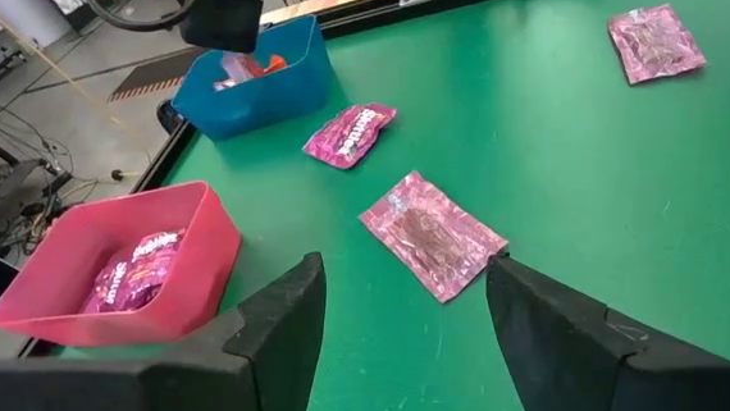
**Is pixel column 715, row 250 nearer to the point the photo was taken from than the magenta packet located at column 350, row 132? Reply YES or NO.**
YES

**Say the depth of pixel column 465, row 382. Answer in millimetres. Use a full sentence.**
Pixel column 465, row 382 lies at roughly 244 mm from the camera.

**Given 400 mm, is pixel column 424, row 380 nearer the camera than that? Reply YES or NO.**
YES

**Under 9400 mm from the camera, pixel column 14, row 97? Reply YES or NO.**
YES

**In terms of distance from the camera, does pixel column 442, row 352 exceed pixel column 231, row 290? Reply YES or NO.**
NO

